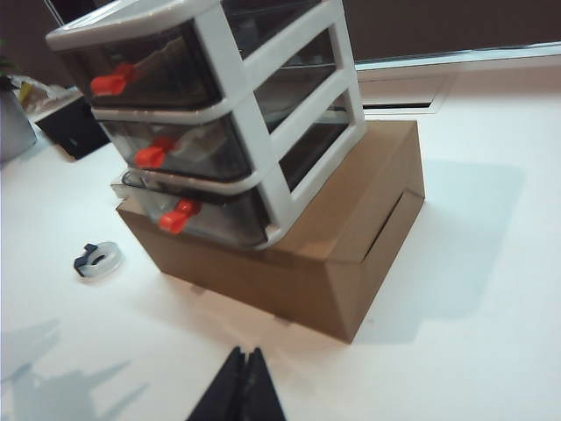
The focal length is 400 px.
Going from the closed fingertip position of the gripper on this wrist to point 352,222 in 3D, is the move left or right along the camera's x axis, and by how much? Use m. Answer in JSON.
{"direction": "right", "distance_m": 0.055}

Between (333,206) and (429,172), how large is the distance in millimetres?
187

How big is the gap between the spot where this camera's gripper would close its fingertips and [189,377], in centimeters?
25.7

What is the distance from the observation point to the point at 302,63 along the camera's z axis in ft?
1.010

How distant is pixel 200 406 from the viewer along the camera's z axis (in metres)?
0.080

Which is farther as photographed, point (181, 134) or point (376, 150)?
point (376, 150)

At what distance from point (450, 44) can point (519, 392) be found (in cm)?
50.2

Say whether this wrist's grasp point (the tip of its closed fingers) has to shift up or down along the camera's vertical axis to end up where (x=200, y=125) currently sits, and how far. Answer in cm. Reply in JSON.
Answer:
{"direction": "up", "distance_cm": 8.5}

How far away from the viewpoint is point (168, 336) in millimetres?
363

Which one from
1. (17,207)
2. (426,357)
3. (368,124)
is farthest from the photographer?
(17,207)

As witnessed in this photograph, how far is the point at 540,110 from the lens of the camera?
44.9cm

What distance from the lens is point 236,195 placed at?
253 millimetres

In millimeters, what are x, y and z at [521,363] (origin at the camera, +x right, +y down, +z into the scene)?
(151, 99, 256)

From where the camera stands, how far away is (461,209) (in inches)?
14.68

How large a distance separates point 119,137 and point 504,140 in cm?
38.2

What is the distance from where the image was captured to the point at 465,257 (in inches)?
13.00

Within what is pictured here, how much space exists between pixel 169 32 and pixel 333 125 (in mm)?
174

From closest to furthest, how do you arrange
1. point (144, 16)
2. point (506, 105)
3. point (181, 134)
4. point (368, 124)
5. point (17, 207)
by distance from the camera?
point (144, 16)
point (181, 134)
point (368, 124)
point (506, 105)
point (17, 207)

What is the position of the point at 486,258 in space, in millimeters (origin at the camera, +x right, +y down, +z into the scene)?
(162, 40, 323)

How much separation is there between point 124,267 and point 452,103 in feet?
1.494

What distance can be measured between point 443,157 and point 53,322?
0.457 m

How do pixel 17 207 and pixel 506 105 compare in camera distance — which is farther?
pixel 17 207

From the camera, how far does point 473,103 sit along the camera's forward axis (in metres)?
0.502

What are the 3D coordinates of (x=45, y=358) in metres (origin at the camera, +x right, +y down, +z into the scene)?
(-0.234, 0.145, 0.389)

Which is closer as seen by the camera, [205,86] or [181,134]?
[205,86]

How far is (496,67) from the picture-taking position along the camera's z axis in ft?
1.817

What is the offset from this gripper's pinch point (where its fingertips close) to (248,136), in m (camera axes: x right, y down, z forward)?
(-0.013, -0.080, 0.138)
